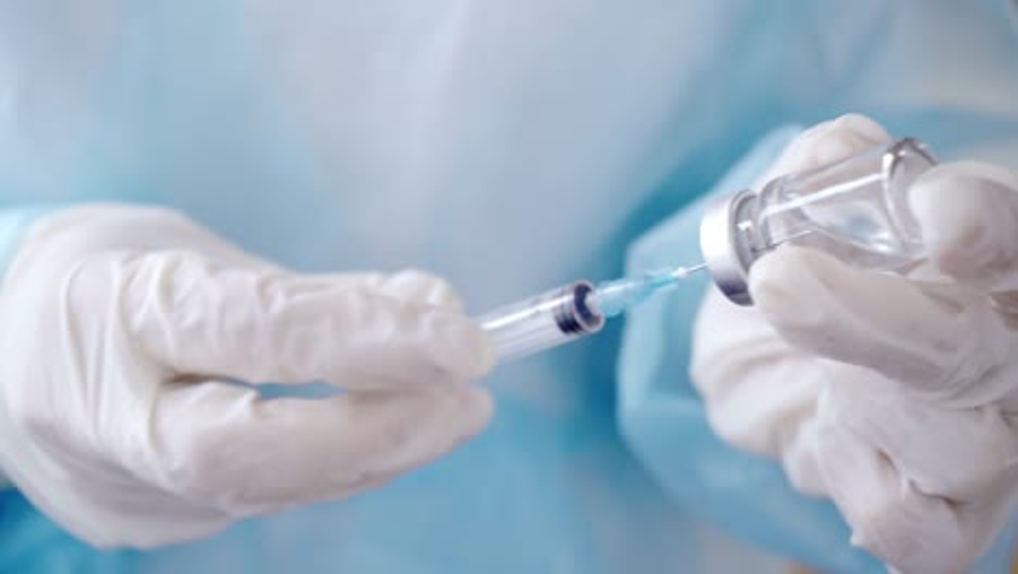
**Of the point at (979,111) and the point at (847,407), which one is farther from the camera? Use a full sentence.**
Between the point at (847,407) and the point at (979,111), the greater distance from the camera belongs to the point at (979,111).

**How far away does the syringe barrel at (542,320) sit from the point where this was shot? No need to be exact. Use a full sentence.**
The distance from the camera to the syringe barrel at (542,320) is 286 millimetres.

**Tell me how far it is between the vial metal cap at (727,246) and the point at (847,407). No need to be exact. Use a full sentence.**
In the real scene, the vial metal cap at (727,246) and the point at (847,407) are separated by 42 millimetres, point to point.

